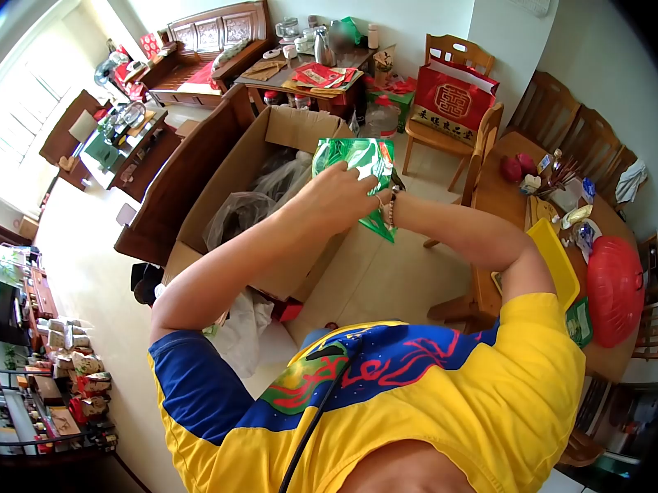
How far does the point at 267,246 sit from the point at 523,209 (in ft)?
3.14

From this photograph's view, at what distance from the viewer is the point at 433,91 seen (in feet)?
3.39

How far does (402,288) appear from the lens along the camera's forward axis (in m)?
1.44

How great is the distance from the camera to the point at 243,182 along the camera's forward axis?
39.62 inches

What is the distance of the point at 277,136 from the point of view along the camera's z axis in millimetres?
958

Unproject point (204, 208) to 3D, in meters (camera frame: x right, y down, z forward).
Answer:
(-0.439, -0.138, 0.809)

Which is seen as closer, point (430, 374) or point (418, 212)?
point (430, 374)

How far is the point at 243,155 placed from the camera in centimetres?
90.6

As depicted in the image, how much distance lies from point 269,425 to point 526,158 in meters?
1.10

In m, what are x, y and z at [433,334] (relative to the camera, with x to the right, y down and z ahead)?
(0.166, 0.137, 0.353)

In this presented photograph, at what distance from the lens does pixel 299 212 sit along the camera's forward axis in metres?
0.28

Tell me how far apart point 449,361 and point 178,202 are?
0.92 meters

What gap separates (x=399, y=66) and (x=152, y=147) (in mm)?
2177

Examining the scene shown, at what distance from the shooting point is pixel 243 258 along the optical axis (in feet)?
0.90

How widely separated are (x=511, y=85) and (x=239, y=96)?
1.51m

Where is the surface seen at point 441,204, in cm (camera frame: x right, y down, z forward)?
(16.0, -6.0, 33.0)

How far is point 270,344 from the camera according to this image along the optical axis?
1104mm

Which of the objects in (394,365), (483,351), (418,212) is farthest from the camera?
(418,212)

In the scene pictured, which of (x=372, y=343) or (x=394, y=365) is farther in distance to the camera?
(x=372, y=343)

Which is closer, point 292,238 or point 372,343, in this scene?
point 292,238

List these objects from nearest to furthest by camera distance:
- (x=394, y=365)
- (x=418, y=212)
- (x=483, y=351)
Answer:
(x=483, y=351) < (x=394, y=365) < (x=418, y=212)

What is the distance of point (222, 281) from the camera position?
271mm

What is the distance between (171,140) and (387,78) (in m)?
1.85
